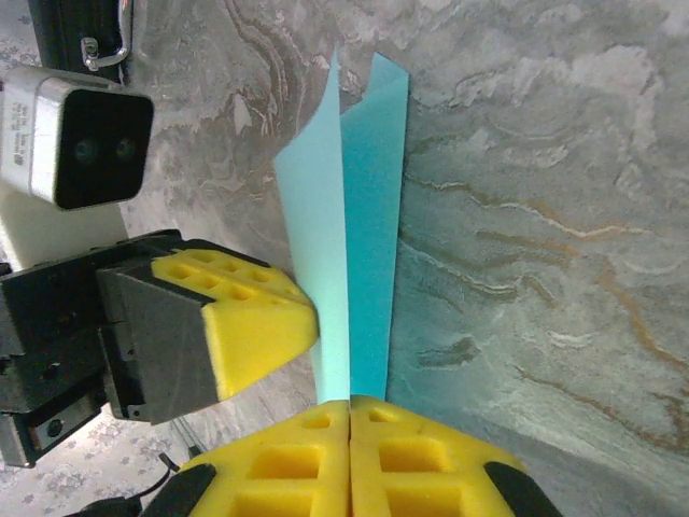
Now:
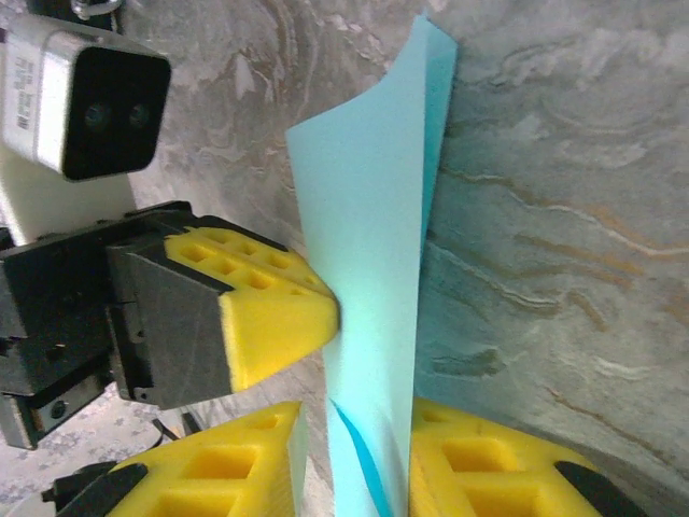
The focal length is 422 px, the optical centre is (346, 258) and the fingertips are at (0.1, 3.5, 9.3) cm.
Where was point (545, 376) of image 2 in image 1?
[512, 355]
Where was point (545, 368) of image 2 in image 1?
[511, 348]
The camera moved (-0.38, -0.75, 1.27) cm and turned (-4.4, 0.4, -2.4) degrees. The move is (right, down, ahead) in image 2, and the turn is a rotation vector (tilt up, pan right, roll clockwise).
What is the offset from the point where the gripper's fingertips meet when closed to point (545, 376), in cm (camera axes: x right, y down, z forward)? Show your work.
Same point in image 1: (512, 355)
Lens distortion: small
With the camera's turn undone = (512, 355) rotated by (4.4, -0.4, 2.4) degrees = (503, 328)
Shift in y = 328 - 376 = -48 px
Pixels from centre = 328 - 258 = 70 px
Depth = (focal length × move down - pixels from centre × move ahead) / shift = (422 × (-0.75) - 70 × 1.27) / (-48) = (-316.5 - 88.9) / (-48) = -405.4 / (-48) = 8.4 cm
Right of the camera = (x - centre x) × depth / focal length = (545 - 346) × 8.4 / 422 = 4.0 cm
Down from the camera = (y - centre y) × depth / focal length = (376 - 258) × 8.4 / 422 = 2.3 cm
Offset = (right, down, depth) - fingertips = (4.0, 2.3, 8.4) - (0.1, 3.5, 9.3) = (3.9, -1.2, -0.9) cm
Is that point where the fingertips would close? maybe
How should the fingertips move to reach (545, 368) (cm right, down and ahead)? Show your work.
Same point in image 1: (511, 348)
Lens distortion: small
With the camera's turn undone = (511, 348) rotated by (4.4, -0.4, 2.4) degrees = (502, 321)
Shift in y = 321 - 368 = -47 px
Pixels from centre = 321 - 258 = 63 px
Depth = (focal length × move down - pixels from centre × move ahead) / shift = (422 × (-0.75) - 63 × 1.27) / (-47) = (-316.5 - 80.01) / (-47) = -396.51 / (-47) = 8.4 cm
Right of the camera = (x - centre x) × depth / focal length = (545 - 346) × 8.4 / 422 = 4.0 cm
Down from the camera = (y - centre y) × depth / focal length = (368 - 258) × 8.4 / 422 = 2.2 cm
Offset = (right, down, depth) - fingertips = (4.0, 2.2, 8.4) - (0.1, 3.5, 9.3) = (3.9, -1.3, -0.9) cm
Is that point where the fingertips would close? maybe
